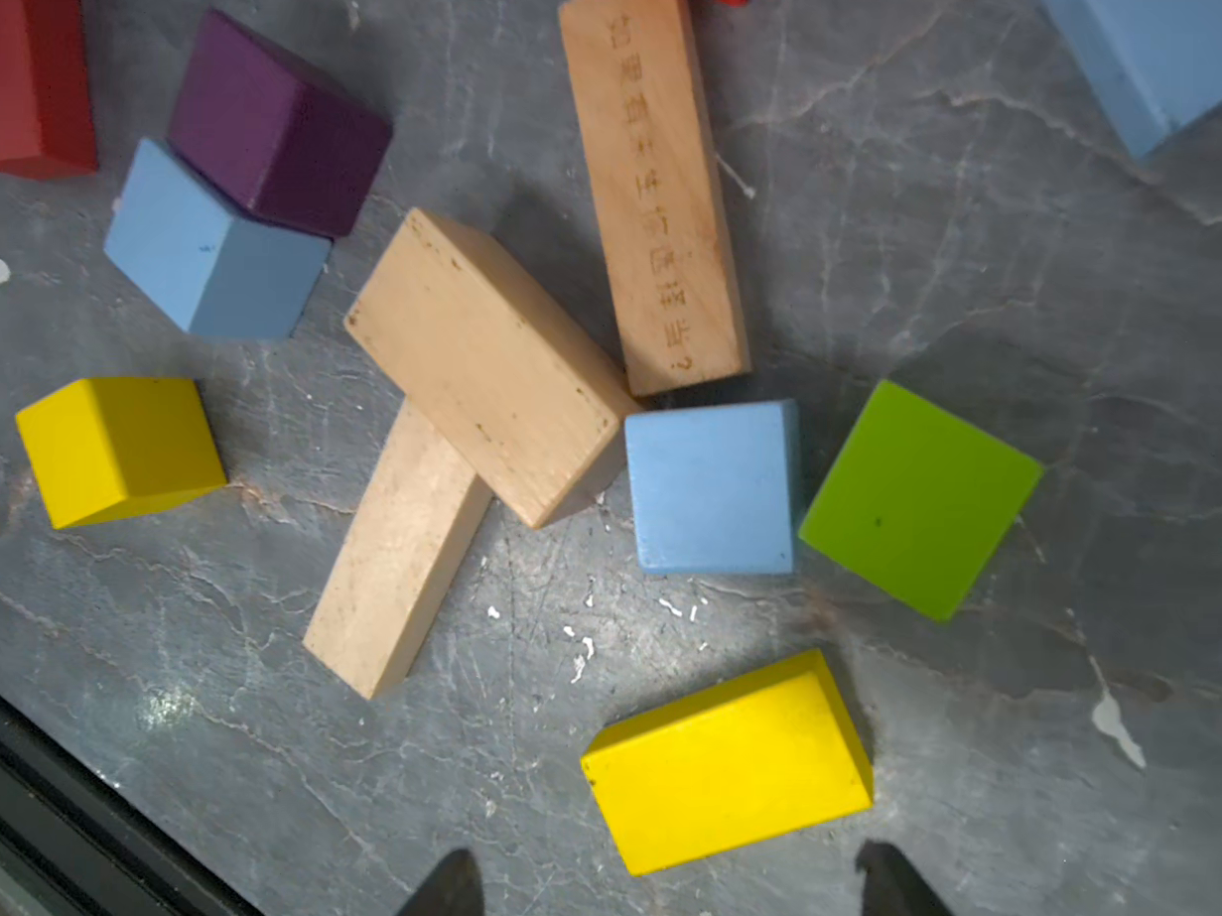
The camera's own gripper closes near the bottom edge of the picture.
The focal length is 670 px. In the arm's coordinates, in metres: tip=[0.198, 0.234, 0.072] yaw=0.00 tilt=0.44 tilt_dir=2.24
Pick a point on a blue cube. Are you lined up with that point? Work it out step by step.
Blue cube: pixel (711, 486)
Spot straight below the gripper: (740, 718)
Gap right in the picture ≈ -0.003 m
Gap up in the picture ≈ 0.049 m
Picture right, in the arm's axes = (cos(yaw), sin(yaw)) = (cos(0.00), sin(0.00)) = (1.000, 0.000)
Picture up, in the arm's axes = (-sin(yaw), cos(yaw)) = (0.000, 1.000)
Move = gap right × picture right + gap up × picture up = -0.003 × (1.000, 0.000) + 0.049 × (0.000, 1.000) = (-0.003, 0.049) m
New position = tip + move = (0.198, 0.234) + (-0.003, 0.049) = (0.195, 0.283) m
Distance to move = √((-0.003)² + 0.049²) = 0.049 m
Lined up (within 0.02 m)? 0.049 ≥ 0.02, so no
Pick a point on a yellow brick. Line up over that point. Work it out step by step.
Yellow brick: pixel (726, 764)
Spot straight below the gripper: (740, 718)
Gap right in the picture ≈ -0.003 m
Gap up in the picture ≈ -0.010 m
Picture right, in the arm's axes = (cos(yaw), sin(yaw)) = (cos(0.00), sin(0.00)) = (1.000, 0.000)
Picture up, in the arm's axes = (-sin(yaw), cos(yaw)) = (0.000, 1.000)
Move = gap right × picture right + gap up × picture up = -0.003 × (1.000, 0.000) + (-0.010) × (0.000, 1.000) = (-0.003, -0.010) m
New position = tip + move = (0.198, 0.234) + (-0.003, -0.010) = (0.195, 0.224) m
Distance to move = √((-0.003)² + (-0.010)²) = 0.010 m
Lined up to begin with (within 0.02 m)? 0.010 < 0.02, so yes
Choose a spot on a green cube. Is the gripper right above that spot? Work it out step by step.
Green cube: pixel (917, 500)
Spot straight below the gripper: (740, 718)
Gap right in the picture ≈ 0.033 m
Gap up in the picture ≈ 0.048 m
Picture right, in the arm's axes = (cos(yaw), sin(yaw)) = (cos(0.00), sin(0.00)) = (1.000, 0.000)
Picture up, in the arm's axes = (-sin(yaw), cos(yaw)) = (0.000, 1.000)
Move = gap right × picture right + gap up × picture up = 0.033 × (1.000, 0.000) + 0.048 × (0.000, 1.000) = (0.033, 0.048) m
New position = tip + move = (0.198, 0.234) + (0.033, 0.048) = (0.231, 0.282) m
Distance to move = √(0.033² + 0.048²) = 0.058 m
Lined up (within 0.02 m)? 0.058 ≥ 0.02, so no
